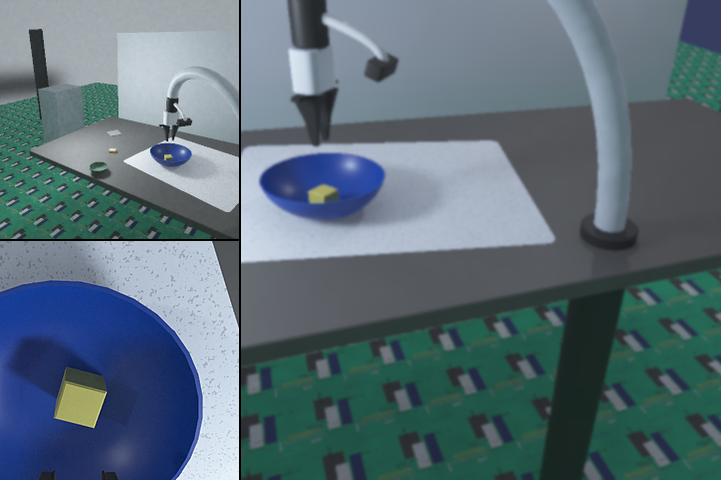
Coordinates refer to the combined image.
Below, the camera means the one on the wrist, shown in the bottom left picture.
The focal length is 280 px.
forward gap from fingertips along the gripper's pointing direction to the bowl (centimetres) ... 11.2
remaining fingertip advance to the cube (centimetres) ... 8.0
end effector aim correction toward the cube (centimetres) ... 0.1 to the right; 0.4 up
